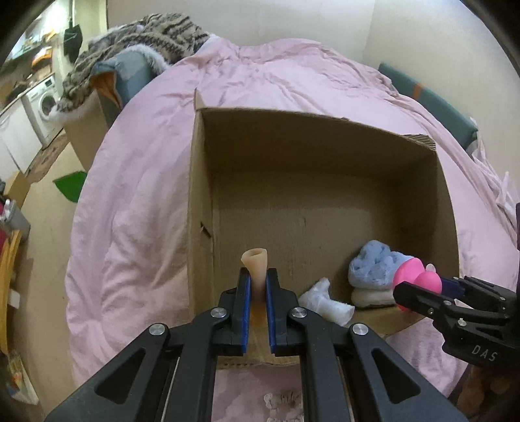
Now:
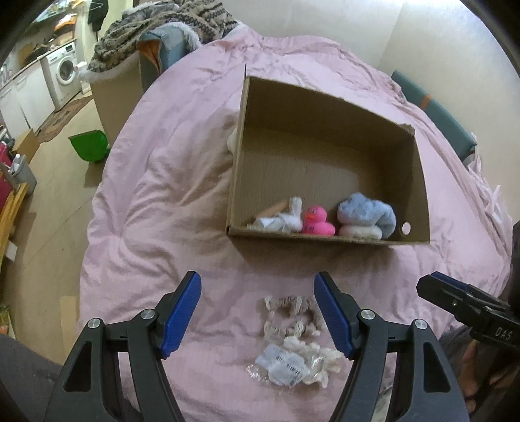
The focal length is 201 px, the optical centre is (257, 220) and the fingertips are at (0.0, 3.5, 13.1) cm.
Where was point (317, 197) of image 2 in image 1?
[321, 256]
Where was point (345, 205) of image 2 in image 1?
[359, 264]
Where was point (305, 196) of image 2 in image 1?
[307, 259]
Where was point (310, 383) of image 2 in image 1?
out of view
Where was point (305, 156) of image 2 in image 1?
[300, 201]
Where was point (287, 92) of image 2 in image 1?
[261, 120]
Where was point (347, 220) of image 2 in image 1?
[362, 285]
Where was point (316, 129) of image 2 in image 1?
[312, 162]
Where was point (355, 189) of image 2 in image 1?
[368, 233]
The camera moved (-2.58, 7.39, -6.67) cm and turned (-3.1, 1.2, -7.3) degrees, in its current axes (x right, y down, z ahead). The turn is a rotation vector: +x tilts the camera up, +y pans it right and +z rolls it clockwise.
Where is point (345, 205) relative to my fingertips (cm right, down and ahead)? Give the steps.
Match in image 1: (359, 264)
Lens distortion: too large to triangulate
Depth ~ 27.2 cm
Right of the camera ~ 12.9 cm
Down from the camera ~ -2.2 cm
From the fingertips = (right, down, depth) - fingertips = (12.9, -2.2, 27.2) - (0.0, 3.5, 13.1) = (12.9, -5.7, 14.1) cm
Between the fingers? no
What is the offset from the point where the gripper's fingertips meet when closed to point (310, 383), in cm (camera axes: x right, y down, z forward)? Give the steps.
Match in image 1: out of view, so can't triangulate
Depth ~ 14.2 cm
Right of the camera ~ 5.1 cm
Down from the camera ~ 15.8 cm
From the fingertips = (right, down, depth) - fingertips = (5.1, 15.8, 14.2) - (0.0, 3.5, 13.1) = (5.1, 12.3, 1.1) cm
Between the fingers? no
